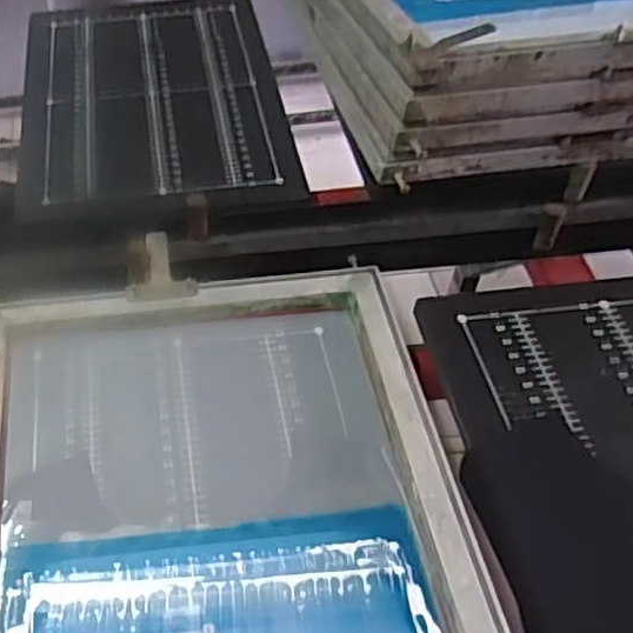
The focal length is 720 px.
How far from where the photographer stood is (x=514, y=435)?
2.523ft

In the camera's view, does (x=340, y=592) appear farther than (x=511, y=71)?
No

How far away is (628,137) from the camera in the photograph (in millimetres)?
962

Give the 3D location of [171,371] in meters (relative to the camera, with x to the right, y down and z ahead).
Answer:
(-0.159, 0.062, 0.770)

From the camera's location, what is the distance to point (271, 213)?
0.972 m

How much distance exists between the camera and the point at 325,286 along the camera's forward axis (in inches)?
33.48

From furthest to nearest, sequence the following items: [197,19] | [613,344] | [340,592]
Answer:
[197,19] → [613,344] → [340,592]

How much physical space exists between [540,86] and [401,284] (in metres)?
1.056

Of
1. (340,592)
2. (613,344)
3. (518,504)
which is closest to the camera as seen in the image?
(340,592)

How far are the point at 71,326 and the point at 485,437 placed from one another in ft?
1.495

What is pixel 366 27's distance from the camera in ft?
3.192

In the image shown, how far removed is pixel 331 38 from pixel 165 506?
0.724 meters

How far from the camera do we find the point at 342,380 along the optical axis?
78.3cm

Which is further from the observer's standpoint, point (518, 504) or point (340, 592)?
point (518, 504)

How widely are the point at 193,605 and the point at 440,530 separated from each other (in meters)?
0.226

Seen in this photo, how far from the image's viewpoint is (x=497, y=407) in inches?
30.98

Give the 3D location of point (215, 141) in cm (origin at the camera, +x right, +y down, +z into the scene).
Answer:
(-14.9, -23.9, 104.9)

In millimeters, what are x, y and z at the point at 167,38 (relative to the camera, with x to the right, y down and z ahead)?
(-253, -448, 1231)

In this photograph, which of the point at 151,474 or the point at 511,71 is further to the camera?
the point at 511,71

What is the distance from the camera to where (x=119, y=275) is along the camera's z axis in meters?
0.824

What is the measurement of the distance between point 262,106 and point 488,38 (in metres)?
0.377

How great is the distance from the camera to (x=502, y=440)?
0.766m

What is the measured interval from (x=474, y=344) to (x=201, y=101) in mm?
559
